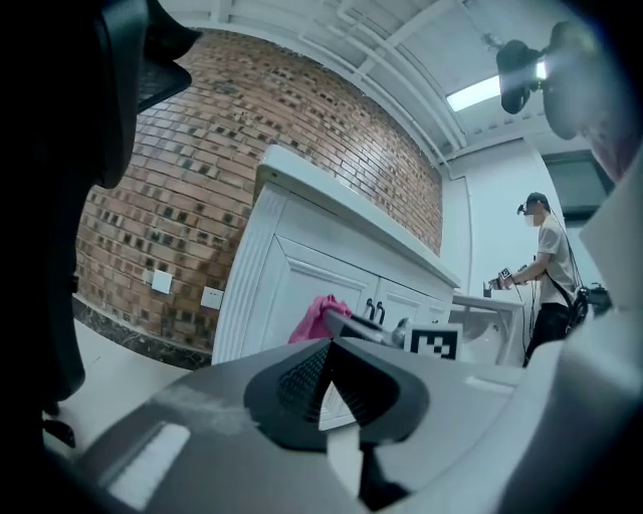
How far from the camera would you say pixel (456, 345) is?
11.8 cm
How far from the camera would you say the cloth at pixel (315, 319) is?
23.1 cm
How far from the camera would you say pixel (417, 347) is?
13.4 cm
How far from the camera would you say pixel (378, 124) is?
112.4 cm
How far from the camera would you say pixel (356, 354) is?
7.9 cm
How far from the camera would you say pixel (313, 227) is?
30.4 cm
